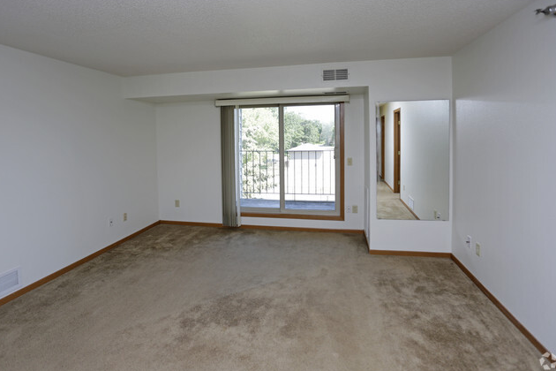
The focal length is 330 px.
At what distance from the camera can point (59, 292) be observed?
3.05 metres

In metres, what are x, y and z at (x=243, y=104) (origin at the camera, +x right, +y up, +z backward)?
(-0.52, 1.21, -4.90)

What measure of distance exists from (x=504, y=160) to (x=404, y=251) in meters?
1.70

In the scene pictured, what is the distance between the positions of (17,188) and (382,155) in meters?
3.80

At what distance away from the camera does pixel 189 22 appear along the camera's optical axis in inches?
99.9

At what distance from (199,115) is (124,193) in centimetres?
166

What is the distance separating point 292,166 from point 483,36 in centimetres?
293

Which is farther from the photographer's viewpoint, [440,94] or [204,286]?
[440,94]

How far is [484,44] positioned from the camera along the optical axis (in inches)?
114

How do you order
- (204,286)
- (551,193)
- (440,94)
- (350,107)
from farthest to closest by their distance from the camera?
(350,107) → (440,94) → (204,286) → (551,193)

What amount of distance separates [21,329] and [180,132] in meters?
3.48

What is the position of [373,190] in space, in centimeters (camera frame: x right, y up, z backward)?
(116, -6, -397)

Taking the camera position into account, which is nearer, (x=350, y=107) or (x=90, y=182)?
(x=90, y=182)

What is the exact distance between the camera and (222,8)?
229 cm

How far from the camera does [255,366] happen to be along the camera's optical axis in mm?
2013

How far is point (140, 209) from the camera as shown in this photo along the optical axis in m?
4.98

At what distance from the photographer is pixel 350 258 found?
3.85 meters

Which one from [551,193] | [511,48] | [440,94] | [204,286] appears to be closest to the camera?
[551,193]

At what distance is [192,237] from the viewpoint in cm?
479

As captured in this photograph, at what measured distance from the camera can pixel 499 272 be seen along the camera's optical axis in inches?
104

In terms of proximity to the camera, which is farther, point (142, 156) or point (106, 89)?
point (142, 156)

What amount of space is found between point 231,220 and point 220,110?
67.8 inches

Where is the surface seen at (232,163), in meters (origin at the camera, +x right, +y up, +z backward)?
(-0.71, 0.34, -5.08)
